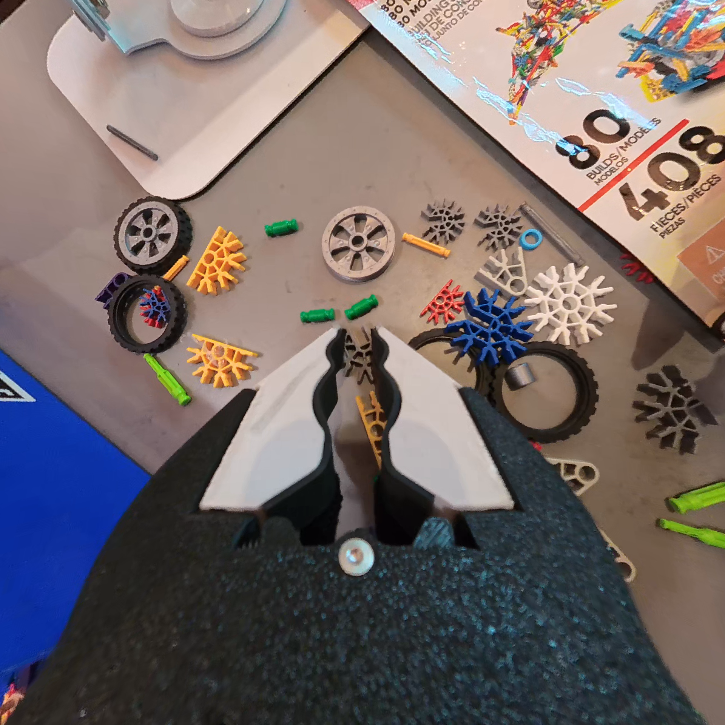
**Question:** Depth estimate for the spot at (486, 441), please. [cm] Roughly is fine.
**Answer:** 8 centimetres

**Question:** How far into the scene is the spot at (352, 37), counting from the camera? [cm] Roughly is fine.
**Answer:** 17 centimetres

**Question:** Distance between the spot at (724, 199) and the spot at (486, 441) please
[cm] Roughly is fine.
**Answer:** 15 centimetres

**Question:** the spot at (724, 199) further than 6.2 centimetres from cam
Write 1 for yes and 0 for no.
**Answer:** 1

